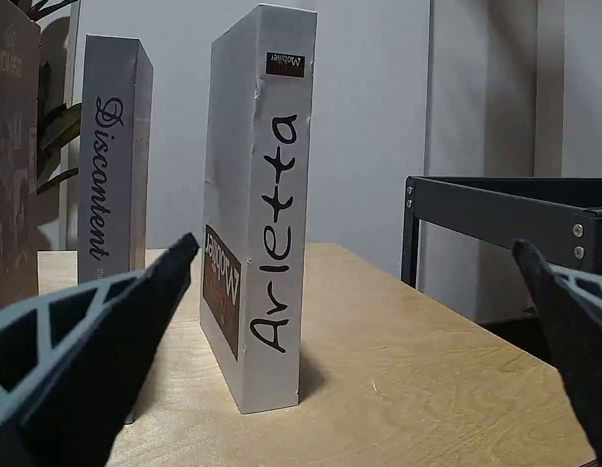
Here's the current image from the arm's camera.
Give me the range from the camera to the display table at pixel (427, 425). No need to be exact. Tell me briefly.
The depth is 0.3 m.
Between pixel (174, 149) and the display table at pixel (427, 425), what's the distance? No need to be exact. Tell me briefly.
I get 1.6 m.
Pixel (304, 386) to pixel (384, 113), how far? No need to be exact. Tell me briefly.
About 1.6 m apart.
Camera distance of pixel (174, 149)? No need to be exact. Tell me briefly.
I'd say 1.8 m.
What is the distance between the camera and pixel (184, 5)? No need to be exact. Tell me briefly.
That's 1.7 m.
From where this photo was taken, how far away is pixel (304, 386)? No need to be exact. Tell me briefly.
I'd estimate 0.4 m.
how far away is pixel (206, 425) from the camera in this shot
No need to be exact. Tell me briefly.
The depth is 0.3 m.
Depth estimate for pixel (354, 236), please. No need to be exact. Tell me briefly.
1.9 m, roughly.
